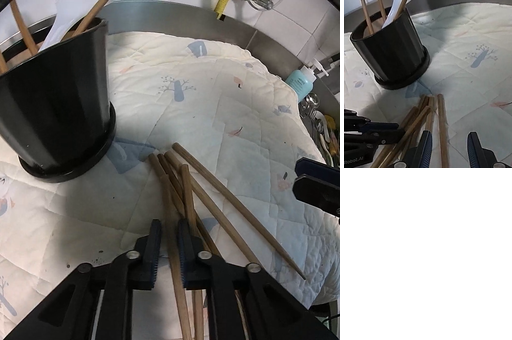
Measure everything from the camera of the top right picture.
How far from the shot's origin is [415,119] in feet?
0.713

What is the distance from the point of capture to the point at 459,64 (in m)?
0.265

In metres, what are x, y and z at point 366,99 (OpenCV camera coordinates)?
(-0.117, 0.029, 0.288)

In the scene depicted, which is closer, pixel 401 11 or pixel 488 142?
pixel 488 142

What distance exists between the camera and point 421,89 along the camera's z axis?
0.844 ft

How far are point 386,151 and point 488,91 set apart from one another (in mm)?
164

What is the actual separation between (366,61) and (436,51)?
134 millimetres

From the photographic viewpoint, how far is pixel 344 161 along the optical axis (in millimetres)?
113

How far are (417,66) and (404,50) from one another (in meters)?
0.043

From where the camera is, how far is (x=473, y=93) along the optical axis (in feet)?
0.716

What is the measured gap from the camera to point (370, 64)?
246mm

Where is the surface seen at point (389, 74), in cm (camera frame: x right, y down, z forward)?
(-6.3, -1.5, 25.8)

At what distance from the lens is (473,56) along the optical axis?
0.264m

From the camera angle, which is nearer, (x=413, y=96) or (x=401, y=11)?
(x=401, y=11)

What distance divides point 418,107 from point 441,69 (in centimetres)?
8.0

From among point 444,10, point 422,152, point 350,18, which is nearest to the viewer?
point 422,152

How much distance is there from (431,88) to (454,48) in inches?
3.78

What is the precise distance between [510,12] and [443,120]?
247 mm

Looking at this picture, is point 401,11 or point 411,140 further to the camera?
point 401,11

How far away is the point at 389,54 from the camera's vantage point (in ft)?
0.758

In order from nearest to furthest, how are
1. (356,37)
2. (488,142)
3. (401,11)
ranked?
1. (488,142)
2. (401,11)
3. (356,37)

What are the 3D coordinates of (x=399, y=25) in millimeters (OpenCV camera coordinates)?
(-42, -82, 214)

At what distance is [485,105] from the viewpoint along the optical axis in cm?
20.0
